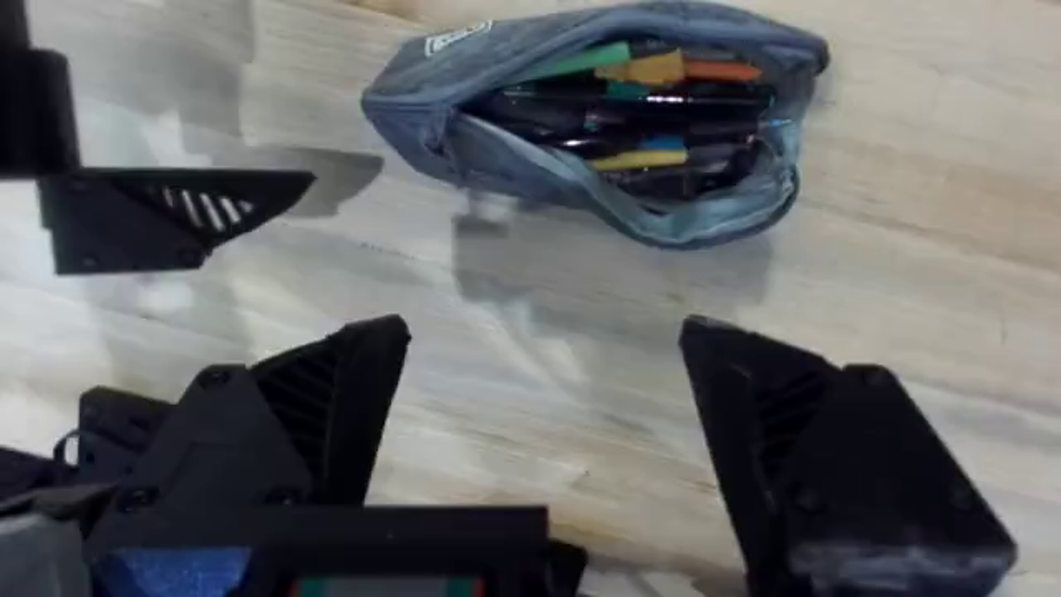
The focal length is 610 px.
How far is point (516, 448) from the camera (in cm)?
42.4
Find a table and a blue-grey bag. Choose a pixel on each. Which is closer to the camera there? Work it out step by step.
Table: at (929, 249), depth ≈ 36.6 cm
Blue-grey bag: at (499, 140), depth ≈ 28.5 cm
Compare the depths: 28.5 < 36.6
Closer to the camera: blue-grey bag
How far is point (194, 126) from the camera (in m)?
0.38
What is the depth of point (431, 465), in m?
0.43
